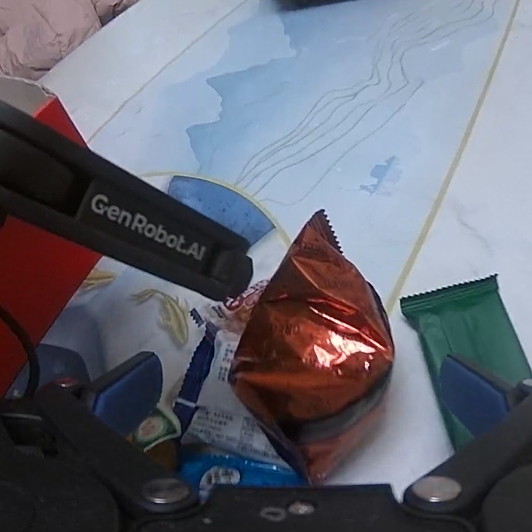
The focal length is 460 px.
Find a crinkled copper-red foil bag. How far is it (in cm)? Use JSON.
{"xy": [313, 357], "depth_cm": 13.7}
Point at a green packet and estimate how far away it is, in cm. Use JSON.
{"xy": [465, 321], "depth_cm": 20.9}
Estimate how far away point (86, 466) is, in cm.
6.1
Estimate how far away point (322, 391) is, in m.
0.133
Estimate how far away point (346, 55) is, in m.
0.366
